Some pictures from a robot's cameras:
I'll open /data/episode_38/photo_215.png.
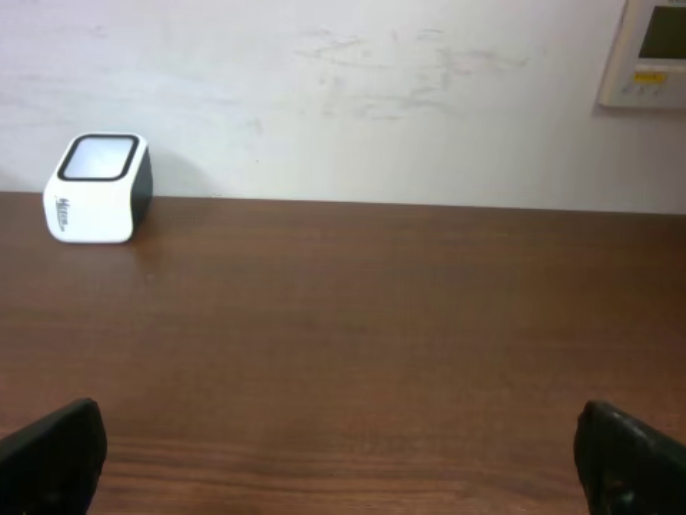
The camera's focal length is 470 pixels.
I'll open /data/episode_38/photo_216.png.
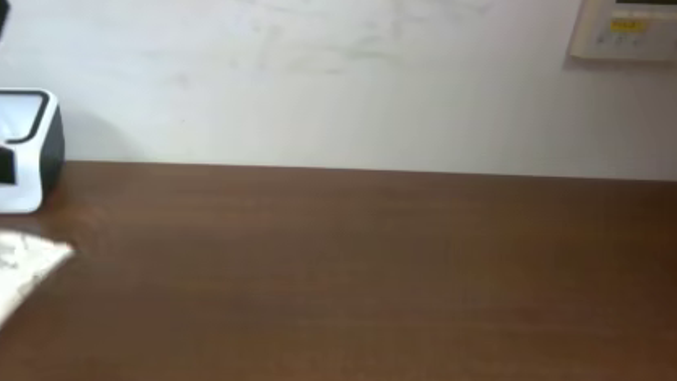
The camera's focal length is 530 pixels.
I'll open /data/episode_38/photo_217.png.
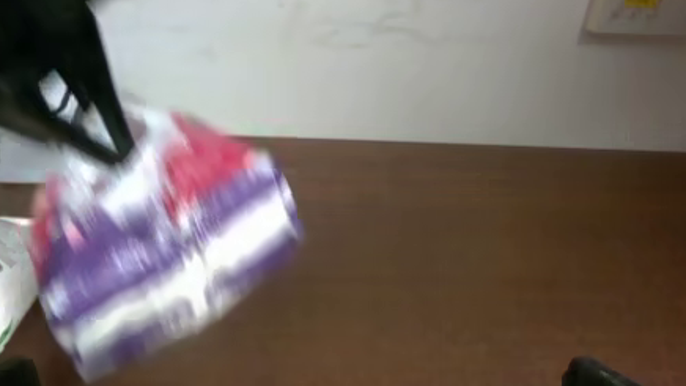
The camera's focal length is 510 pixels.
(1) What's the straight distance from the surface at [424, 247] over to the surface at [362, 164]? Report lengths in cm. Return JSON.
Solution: {"answer_cm": 17}
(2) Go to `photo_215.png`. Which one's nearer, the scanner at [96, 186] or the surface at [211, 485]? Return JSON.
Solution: {"answer": "surface at [211, 485]"}
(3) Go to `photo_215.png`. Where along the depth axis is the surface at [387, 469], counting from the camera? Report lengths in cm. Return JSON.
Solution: {"answer_cm": 28}
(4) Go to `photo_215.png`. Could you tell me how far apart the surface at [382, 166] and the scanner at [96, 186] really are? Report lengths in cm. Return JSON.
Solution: {"answer_cm": 34}
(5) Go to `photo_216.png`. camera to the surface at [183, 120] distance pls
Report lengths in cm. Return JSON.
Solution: {"answer_cm": 60}
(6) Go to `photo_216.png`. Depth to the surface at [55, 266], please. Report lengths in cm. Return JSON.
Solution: {"answer_cm": 40}
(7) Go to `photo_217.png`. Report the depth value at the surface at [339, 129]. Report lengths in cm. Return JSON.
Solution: {"answer_cm": 64}
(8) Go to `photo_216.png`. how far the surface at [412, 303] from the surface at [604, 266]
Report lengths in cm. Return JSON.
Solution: {"answer_cm": 20}
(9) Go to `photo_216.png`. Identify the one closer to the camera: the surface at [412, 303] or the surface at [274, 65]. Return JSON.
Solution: {"answer": "surface at [412, 303]"}
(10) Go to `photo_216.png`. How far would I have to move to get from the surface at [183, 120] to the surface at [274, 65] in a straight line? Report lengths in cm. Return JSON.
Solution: {"answer_cm": 12}
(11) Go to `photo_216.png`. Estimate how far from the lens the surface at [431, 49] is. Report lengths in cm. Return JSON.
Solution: {"answer_cm": 60}
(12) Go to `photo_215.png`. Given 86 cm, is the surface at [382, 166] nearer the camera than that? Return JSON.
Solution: {"answer": true}
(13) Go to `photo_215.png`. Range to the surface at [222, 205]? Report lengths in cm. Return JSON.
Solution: {"answer_cm": 61}
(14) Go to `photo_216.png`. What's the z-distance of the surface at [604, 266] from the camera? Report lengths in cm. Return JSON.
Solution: {"answer_cm": 50}
